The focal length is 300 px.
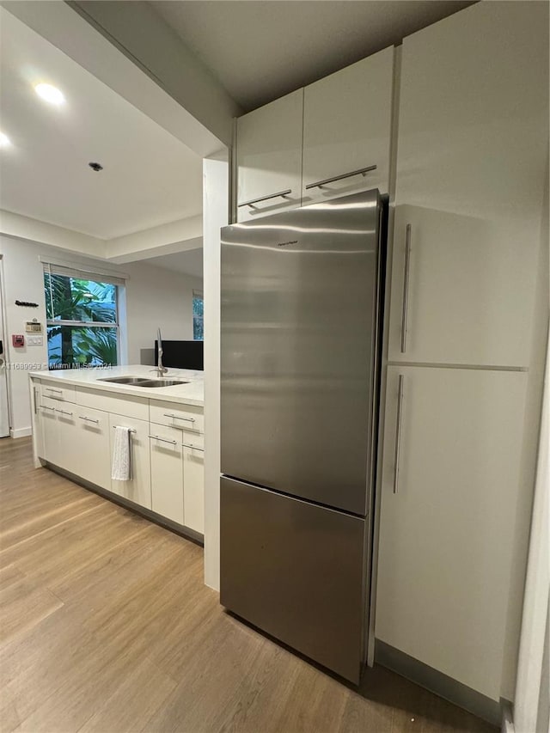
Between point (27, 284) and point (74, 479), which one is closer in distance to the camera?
point (74, 479)

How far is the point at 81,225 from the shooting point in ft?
11.4

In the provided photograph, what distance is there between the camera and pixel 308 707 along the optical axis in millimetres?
1072

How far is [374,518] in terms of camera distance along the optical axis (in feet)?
3.84

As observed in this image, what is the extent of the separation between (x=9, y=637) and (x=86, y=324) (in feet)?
13.4

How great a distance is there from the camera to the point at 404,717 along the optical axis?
3.46ft

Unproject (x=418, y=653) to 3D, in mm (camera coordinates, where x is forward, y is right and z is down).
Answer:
(1118, 532, 1062)

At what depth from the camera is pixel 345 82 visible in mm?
1113

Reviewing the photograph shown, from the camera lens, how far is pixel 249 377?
128cm

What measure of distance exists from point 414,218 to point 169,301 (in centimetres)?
538

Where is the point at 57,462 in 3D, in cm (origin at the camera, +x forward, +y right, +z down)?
(277, -200, 88)

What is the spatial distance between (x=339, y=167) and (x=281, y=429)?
1025 millimetres

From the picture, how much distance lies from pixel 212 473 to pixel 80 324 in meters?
4.08

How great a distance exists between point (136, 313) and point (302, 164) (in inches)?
182

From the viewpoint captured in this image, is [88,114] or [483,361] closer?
[483,361]

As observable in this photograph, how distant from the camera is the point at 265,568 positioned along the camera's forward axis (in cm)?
128

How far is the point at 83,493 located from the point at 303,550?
7.37 ft

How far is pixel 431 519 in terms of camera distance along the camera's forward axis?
42.1 inches

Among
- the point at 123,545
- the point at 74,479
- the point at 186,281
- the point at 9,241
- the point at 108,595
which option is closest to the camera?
the point at 108,595

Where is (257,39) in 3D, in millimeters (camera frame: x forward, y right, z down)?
(1139, -66, -1230)

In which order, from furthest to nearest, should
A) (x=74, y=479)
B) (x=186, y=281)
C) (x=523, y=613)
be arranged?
(x=186, y=281), (x=74, y=479), (x=523, y=613)

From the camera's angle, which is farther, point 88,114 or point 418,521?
point 88,114

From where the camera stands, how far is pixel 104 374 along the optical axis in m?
2.85
